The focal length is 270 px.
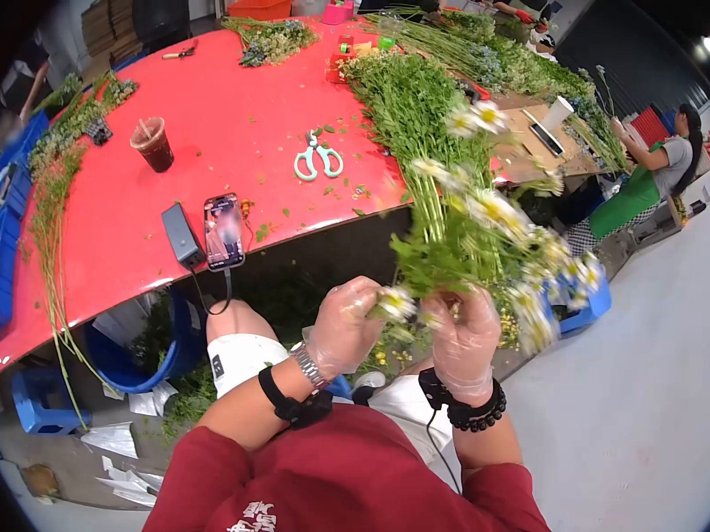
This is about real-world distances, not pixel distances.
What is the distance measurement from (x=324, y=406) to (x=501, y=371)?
131.7 centimetres

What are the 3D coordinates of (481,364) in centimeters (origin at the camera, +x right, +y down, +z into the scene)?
(13.3, 10.4, 25.4)

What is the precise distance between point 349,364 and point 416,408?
1.166ft

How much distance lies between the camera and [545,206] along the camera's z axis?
1.643 m

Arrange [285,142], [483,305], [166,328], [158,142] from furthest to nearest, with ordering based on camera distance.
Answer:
[166,328]
[285,142]
[158,142]
[483,305]

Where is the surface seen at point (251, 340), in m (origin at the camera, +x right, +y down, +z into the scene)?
(-0.230, 0.162, 0.558)

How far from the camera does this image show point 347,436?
0.330 m

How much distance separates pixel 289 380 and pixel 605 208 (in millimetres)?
2077

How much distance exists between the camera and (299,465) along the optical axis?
26.8 centimetres

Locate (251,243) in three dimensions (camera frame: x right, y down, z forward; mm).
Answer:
(-198, -44, 499)

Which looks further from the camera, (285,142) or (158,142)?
(285,142)

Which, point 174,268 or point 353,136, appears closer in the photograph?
point 174,268

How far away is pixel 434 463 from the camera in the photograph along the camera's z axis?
1.675 feet

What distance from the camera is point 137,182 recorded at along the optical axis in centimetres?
49.7

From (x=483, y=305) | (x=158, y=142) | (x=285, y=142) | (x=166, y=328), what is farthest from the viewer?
(x=166, y=328)

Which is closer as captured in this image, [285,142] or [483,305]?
[483,305]

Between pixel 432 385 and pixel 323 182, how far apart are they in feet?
1.456

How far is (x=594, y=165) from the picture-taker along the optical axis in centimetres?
92.8

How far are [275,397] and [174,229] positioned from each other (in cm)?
35.3

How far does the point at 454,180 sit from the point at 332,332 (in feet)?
1.472

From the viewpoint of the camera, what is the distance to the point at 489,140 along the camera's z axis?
0.694 meters

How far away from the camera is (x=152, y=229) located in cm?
46.1

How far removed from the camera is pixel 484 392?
0.266 metres
